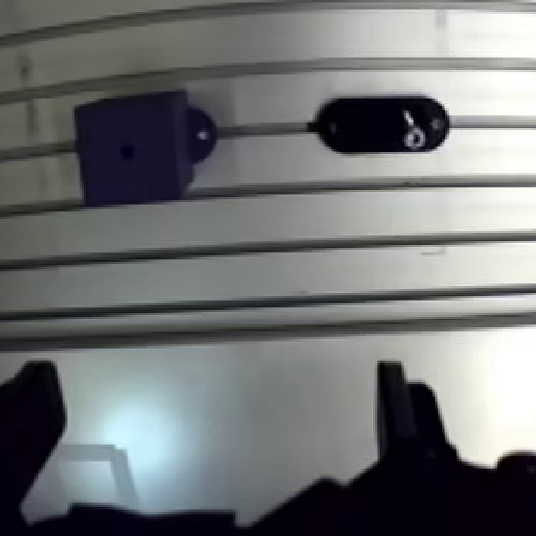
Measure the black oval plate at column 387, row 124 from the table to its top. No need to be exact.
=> about 49 millimeters
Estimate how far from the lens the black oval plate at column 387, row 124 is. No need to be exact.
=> about 504 millimeters
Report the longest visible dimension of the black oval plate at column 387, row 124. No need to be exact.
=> about 109 millimeters
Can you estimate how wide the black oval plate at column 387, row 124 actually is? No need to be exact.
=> about 45 millimeters
